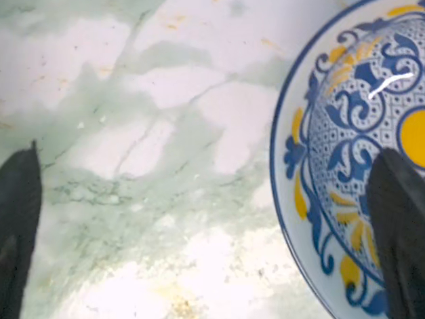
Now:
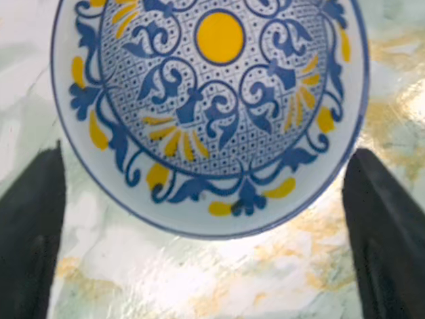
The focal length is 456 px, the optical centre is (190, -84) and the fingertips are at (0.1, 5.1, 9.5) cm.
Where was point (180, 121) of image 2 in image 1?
[362, 211]
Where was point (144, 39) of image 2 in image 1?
[343, 105]
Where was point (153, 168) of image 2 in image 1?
[344, 260]
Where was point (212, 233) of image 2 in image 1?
out of view
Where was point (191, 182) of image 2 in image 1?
[382, 294]
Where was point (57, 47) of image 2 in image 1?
[289, 93]
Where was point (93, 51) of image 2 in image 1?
[310, 106]
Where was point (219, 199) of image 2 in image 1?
out of view
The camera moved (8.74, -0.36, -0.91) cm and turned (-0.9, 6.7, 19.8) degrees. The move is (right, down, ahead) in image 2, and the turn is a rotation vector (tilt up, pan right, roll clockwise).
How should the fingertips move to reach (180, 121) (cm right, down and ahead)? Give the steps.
Same point in image 1: (362, 211)
Lens distortion: small
Corrected for the turn = (362, 211) rotated by (0.9, -6.7, -19.8) degrees = (385, 125)
Parallax in x = 385 − 180 = 205 px
Pixels from centre = 385 − 190 = 195 px
Depth = (focal length × move right − pixels from centre × move ahead) ÷ parallax = (456 × 8.74 − 195 × (-0.91)) ÷ 205 = (3985.44 − (-177.45)) ÷ 205 = 4162.89 ÷ 205 = 20.3 cm
Right of the camera ≈ -0.4 cm
Down from the camera ≈ 8.6 cm
From the fingertips = (right, down, depth) − fingertips = (-0.4, 8.6, 20.3) − (0.1, 5.1, 9.5) = (-0.5, 3.5, 10.8) cm
Between the fingers? no
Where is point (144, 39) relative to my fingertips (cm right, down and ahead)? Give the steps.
Same point in image 1: (343, 105)
Lens distortion: small
Corrected for the turn = (343, 105) rotated by (0.9, -6.7, -19.8) degrees = (337, 39)
Parallax in x = 337 − 144 = 193 px
Pixels from centre = 337 − 190 = 147 px
Depth = (focal length × move right − pixels from centre × move ahead) ÷ parallax = (456 × 8.74 − 147 × (-0.91)) ÷ 193 = (3985.44 − (-133.77)) ÷ 193 = 4119.21 ÷ 193 = 21.3 cm
Right of the camera ≈ -2.2 cm
Down from the camera ≈ 5.4 cm
From the fingertips = (right, down, depth) − fingertips = (-2.2, 5.4, 21.3) − (0.1, 5.1, 9.5) = (-2.3, 0.3, 11.8) cm
Between the fingers? no
